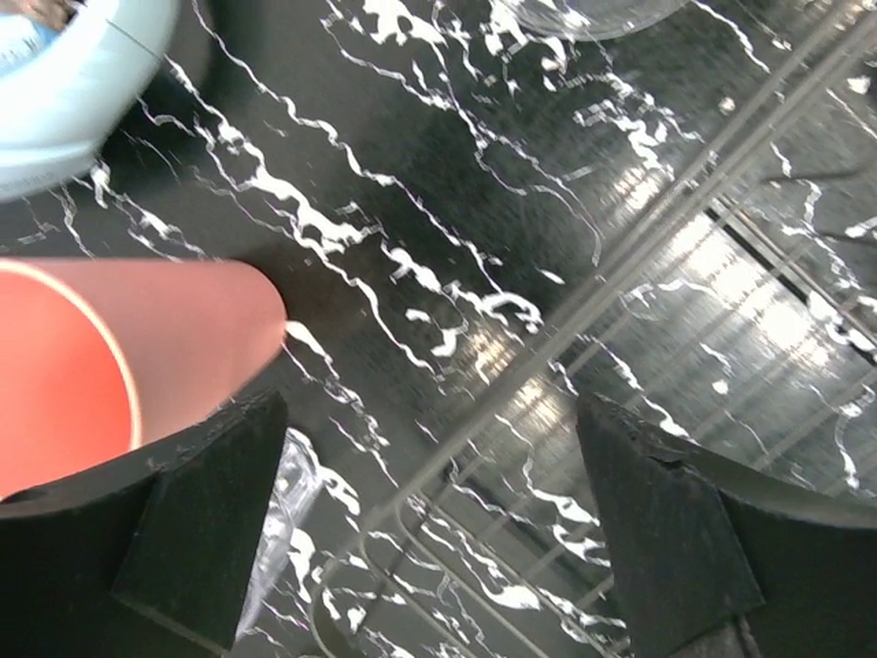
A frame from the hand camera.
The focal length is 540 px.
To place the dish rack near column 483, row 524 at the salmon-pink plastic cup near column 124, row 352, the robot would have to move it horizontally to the left in the image.
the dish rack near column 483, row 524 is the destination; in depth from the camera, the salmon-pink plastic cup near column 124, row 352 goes farther
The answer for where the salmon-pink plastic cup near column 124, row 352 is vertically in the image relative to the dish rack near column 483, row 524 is up.
